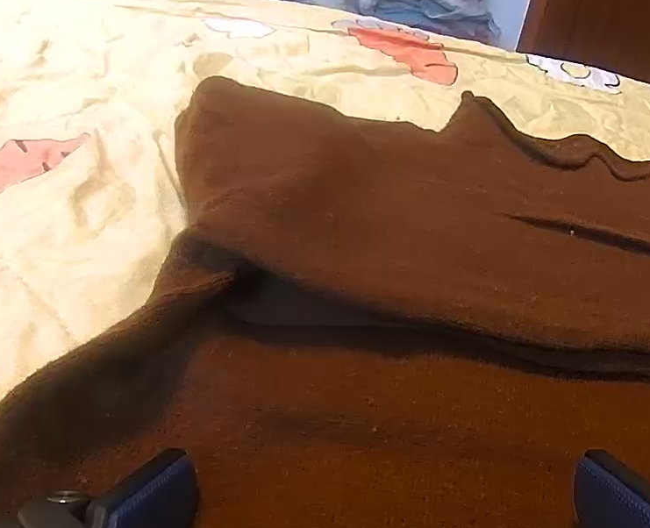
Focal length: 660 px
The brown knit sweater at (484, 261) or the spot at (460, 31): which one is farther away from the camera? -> The spot at (460, 31)
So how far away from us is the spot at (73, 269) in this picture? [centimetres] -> 22 centimeters
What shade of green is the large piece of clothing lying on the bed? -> It's brown, not green.
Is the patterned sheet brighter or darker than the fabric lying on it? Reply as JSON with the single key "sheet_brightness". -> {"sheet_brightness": "brighter"}
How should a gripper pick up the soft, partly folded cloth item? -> Pinch a raised fold or edge of the fabric gently and lift slowly, without catching the sheet beneath.
